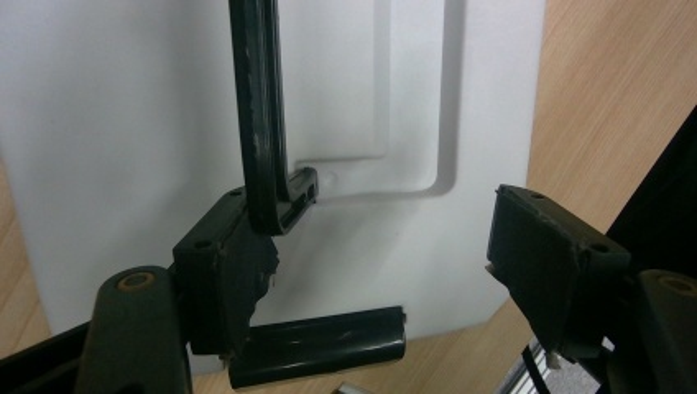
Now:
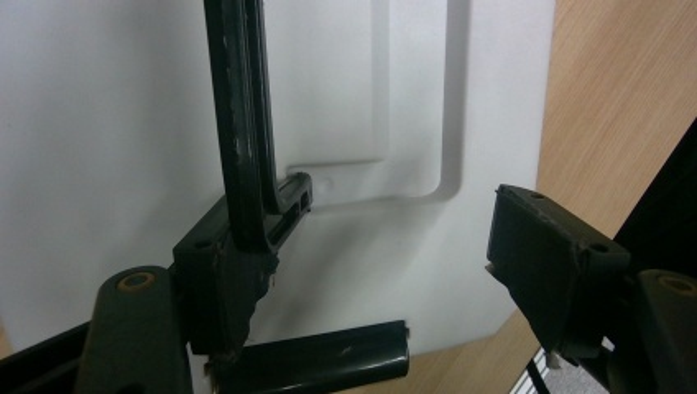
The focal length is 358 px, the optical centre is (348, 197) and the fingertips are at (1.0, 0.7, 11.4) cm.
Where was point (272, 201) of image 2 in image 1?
[283, 190]
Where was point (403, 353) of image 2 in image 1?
[400, 337]
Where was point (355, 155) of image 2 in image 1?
[357, 151]
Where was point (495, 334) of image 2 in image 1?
[488, 321]
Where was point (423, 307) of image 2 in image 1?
[419, 294]
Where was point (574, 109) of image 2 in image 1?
[565, 112]
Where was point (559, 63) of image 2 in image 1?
[552, 68]
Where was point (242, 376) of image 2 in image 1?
[251, 352]
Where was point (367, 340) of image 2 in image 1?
[366, 324]
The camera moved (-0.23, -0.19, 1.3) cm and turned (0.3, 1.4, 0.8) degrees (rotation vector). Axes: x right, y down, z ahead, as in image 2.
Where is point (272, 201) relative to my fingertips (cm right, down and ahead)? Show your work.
Match in image 1: (283, 190)
Lens distortion: small
Corrected for the turn = (283, 190) rotated by (-0.3, -1.4, -0.8) degrees = (274, 193)
Disparity in y = 193 - 201 = -8 px, too small to triangulate
Estimated depth ≈ 7.7 cm
Right of the camera = (x - centre x) * depth / focal length = (272 - 348) * 7.7 / 358 = -1.6 cm
Down from the camera = (y - centre y) * depth / focal length = (201 - 197) * 7.7 / 358 = 0.1 cm
Offset = (right, down, depth) - fingertips = (-1.6, 0.1, 7.7) - (1.0, 0.7, 11.4) = (-2.6, -0.6, -3.7) cm
Would closing now pinch that exact spot? maybe
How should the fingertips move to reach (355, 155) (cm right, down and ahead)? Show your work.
Match in image 1: (357, 151)
Lens distortion: small
Corrected for the turn = (357, 151) rotated by (-0.3, -1.4, -0.8) degrees = (348, 153)
Disparity in x = 348 - 355 = -7 px, too small to triangulate
Estimated depth ≈ 13.8 cm
Right of the camera = (x - centre x) * depth / focal length = (355 - 348) * 13.8 / 358 = 0.3 cm
Down from the camera = (y - centre y) * depth / focal length = (155 - 197) * 13.8 / 358 = -1.6 cm
Offset = (right, down, depth) - fingertips = (0.3, -1.6, 13.8) - (1.0, 0.7, 11.4) = (-0.7, -2.3, 2.4) cm
Would closing now pinch that exact spot? no
